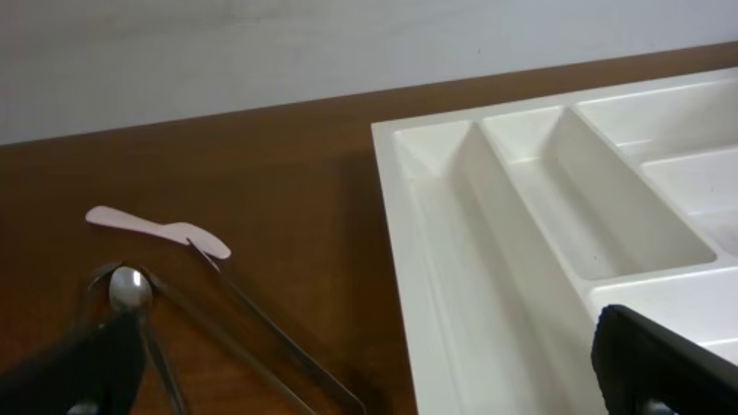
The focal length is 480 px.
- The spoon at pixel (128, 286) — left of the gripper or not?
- yes
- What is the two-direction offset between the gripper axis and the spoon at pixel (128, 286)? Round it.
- 17 cm left and 16 cm down
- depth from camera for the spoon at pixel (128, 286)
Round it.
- 34 cm
